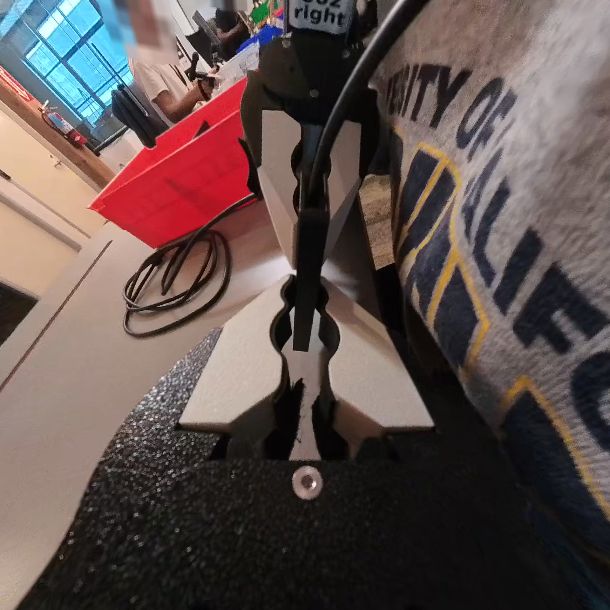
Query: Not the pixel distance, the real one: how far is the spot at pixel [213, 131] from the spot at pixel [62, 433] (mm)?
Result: About 361 millimetres
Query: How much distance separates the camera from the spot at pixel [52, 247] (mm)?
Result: About 3523 millimetres
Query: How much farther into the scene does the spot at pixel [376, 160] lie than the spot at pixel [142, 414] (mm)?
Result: About 198 millimetres
